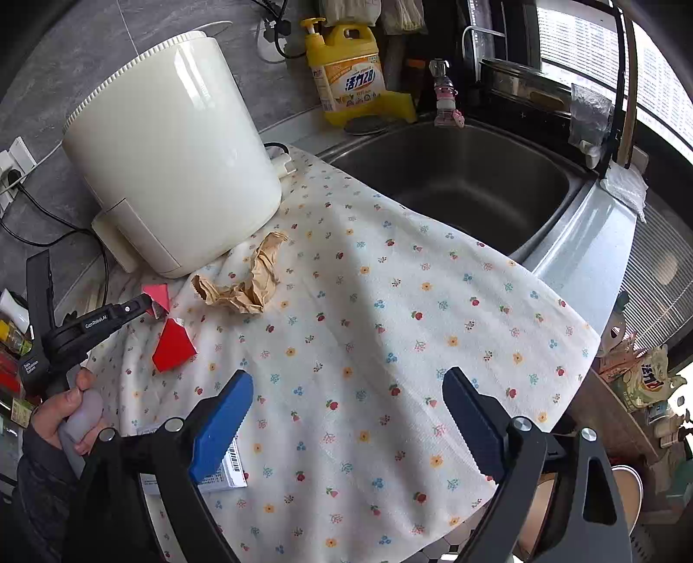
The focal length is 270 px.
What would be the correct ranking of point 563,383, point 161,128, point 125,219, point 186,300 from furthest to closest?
point 186,300 > point 125,219 > point 161,128 > point 563,383

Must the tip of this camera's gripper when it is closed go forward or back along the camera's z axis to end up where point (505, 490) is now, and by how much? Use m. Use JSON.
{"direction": "back", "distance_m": 0.086}

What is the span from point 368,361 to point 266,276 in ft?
0.38

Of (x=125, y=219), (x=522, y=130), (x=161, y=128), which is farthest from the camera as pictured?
(x=522, y=130)

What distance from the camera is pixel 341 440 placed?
157 millimetres

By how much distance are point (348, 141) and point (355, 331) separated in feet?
1.17

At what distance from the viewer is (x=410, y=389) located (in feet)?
0.51

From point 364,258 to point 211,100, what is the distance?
0.21 meters

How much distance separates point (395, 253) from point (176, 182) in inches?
8.51

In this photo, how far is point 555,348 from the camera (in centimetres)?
14.8

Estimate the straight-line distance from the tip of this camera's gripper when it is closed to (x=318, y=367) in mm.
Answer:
67

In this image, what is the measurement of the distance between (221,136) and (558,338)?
1.103 feet

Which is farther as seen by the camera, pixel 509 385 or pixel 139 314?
pixel 139 314

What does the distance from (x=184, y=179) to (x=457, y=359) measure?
278 millimetres

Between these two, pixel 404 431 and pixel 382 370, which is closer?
pixel 404 431

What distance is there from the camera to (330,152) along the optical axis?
1.269ft

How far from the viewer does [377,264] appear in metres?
0.21

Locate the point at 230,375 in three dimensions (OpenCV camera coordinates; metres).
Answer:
(-0.097, 0.066, 0.203)

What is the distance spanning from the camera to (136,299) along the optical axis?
220mm

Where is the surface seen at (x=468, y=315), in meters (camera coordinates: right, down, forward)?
(0.088, 0.013, 0.177)

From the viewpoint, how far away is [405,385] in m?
0.16

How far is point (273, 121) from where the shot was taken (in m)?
0.42

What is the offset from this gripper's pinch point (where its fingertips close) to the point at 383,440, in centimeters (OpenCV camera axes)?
(2.2, 5.3, 2.0)

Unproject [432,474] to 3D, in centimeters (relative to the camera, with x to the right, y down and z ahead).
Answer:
(5.1, 10.5, 12.6)

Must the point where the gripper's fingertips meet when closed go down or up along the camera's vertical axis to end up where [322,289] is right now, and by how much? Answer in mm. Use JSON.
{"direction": "up", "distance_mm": 43}

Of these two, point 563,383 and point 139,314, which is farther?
point 139,314

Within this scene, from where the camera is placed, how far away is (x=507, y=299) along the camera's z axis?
175 mm
